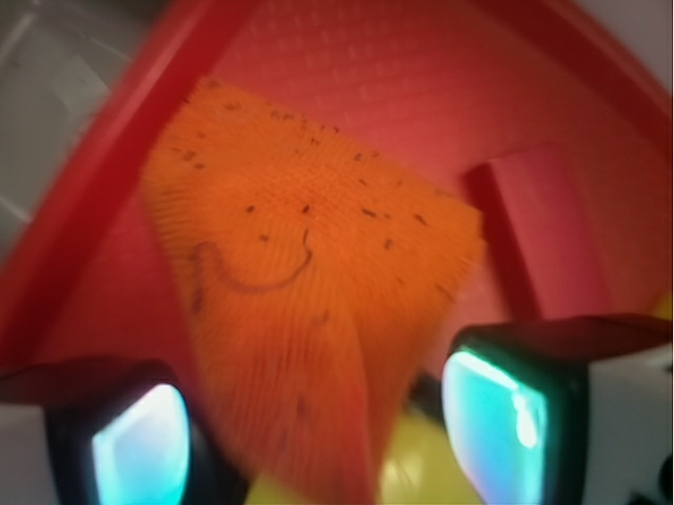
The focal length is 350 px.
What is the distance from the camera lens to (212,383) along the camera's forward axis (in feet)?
0.24

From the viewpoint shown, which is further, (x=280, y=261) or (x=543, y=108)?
(x=543, y=108)

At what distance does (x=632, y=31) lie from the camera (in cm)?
12.6

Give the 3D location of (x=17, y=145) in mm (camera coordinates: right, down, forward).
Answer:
(-166, -61, 174)

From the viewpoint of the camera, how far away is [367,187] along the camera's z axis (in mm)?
101

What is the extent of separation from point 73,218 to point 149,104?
0.144 feet

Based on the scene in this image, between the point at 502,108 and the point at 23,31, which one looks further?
the point at 23,31

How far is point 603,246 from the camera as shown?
0.13 m

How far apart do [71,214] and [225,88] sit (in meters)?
0.06

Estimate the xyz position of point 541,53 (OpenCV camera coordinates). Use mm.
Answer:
(90, -83, 131)

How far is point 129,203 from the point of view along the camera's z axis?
0.395 feet

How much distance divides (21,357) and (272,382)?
10.3 centimetres

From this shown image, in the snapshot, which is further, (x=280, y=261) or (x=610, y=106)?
(x=610, y=106)

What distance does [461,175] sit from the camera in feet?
0.41

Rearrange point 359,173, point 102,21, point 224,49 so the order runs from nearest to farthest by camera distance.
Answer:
point 359,173 → point 224,49 → point 102,21

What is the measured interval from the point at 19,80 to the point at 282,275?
214 millimetres

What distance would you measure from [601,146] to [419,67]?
0.08m

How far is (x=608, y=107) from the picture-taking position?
133mm

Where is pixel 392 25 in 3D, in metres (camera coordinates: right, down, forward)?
(0.027, -0.088, 0.127)

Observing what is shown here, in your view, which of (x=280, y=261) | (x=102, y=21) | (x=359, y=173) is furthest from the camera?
(x=102, y=21)

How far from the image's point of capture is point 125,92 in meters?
0.11

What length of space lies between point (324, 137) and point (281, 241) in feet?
0.13

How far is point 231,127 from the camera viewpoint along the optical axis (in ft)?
0.35
